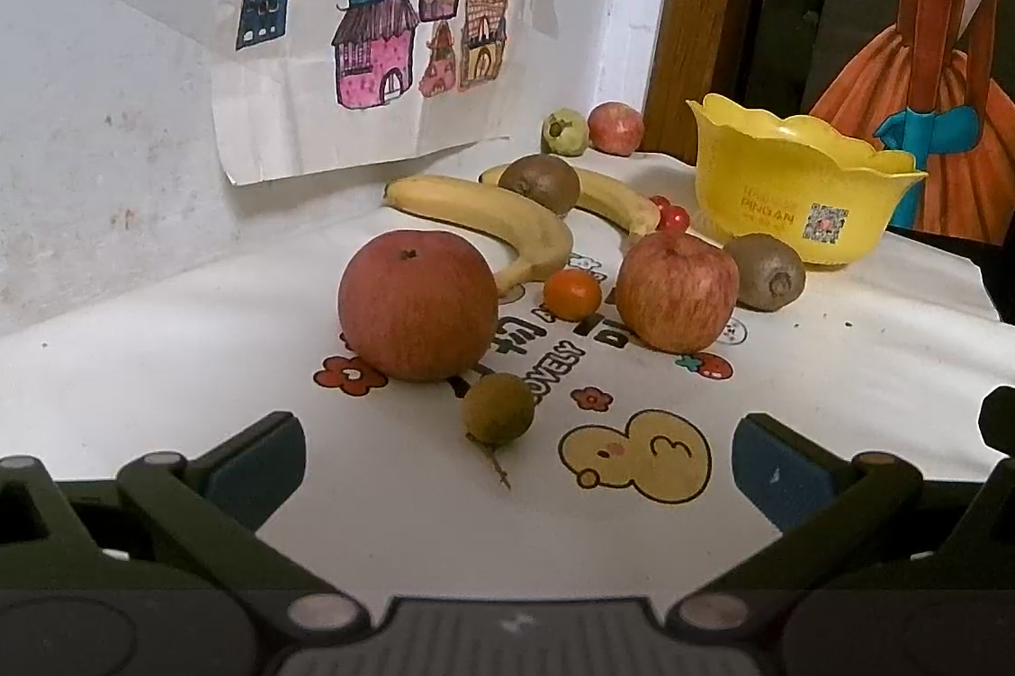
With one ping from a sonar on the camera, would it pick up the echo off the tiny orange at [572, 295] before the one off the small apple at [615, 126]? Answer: yes
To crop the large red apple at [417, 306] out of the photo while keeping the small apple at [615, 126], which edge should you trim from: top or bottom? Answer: bottom
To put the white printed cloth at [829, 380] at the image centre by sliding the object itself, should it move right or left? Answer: left
